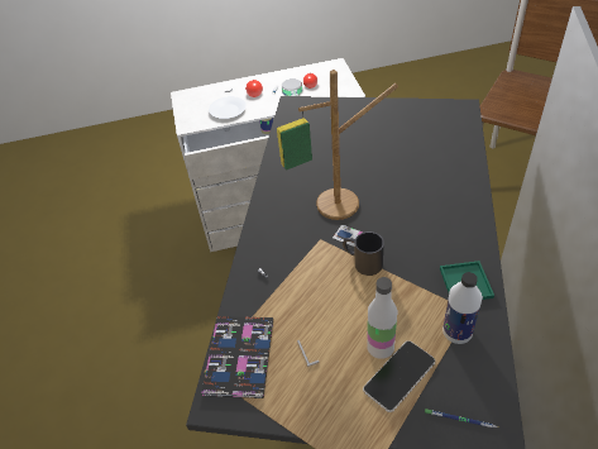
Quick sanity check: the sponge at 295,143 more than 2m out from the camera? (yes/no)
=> No
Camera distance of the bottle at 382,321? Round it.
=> About 1.1m
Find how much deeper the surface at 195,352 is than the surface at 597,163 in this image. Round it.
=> About 0.9m
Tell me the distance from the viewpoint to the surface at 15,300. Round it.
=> About 2.5m
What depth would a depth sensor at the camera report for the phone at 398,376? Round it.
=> About 1.2m
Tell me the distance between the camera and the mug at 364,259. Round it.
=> About 1.4m
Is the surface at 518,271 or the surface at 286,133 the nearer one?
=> The surface at 286,133
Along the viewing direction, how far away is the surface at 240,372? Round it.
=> About 1.2m
